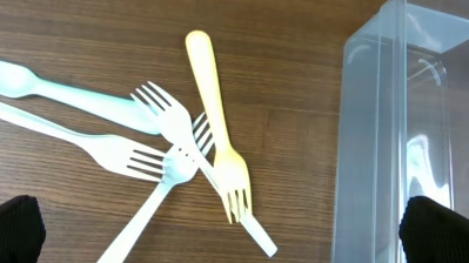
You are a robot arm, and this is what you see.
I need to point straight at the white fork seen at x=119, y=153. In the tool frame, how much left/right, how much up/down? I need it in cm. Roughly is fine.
8 cm to the left, 10 cm down

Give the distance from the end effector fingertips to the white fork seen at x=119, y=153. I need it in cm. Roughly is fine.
21 cm

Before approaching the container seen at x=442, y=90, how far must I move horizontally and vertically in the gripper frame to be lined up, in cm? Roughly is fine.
21 cm to the right, 10 cm down

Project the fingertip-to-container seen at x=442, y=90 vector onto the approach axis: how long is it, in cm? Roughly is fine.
26 cm

